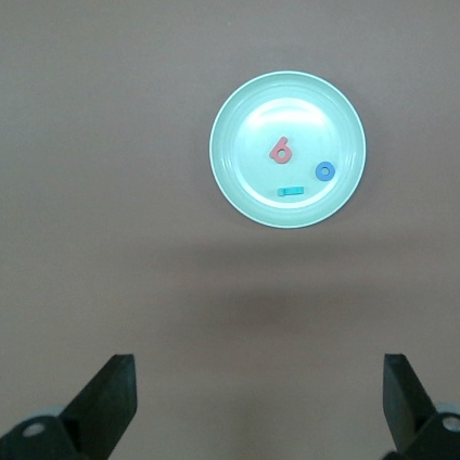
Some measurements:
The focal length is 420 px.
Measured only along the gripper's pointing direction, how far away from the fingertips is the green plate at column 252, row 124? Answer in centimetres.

I'd say 39.4 centimetres.

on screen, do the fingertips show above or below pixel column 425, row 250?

In the image, the fingertips are below pixel column 425, row 250.

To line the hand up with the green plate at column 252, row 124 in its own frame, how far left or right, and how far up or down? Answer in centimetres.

You'd move 3.6 centimetres left and 13.2 centimetres up.

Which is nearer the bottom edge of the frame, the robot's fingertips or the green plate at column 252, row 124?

The robot's fingertips are closer to the bottom edge than the green plate at column 252, row 124.

